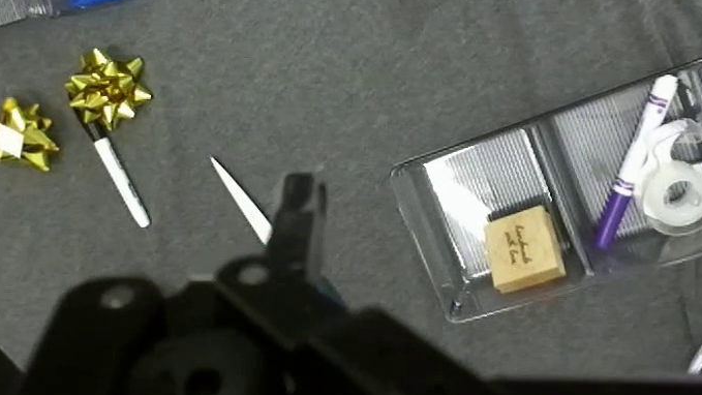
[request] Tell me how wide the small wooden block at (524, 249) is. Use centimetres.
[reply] Around 5.5 centimetres across.
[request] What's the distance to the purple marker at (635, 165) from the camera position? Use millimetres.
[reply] Somewhere near 566 millimetres.
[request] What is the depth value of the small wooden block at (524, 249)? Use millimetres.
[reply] Somewhere near 565 millimetres.
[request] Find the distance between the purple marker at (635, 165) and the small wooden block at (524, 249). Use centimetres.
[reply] Just about 10.4 centimetres.
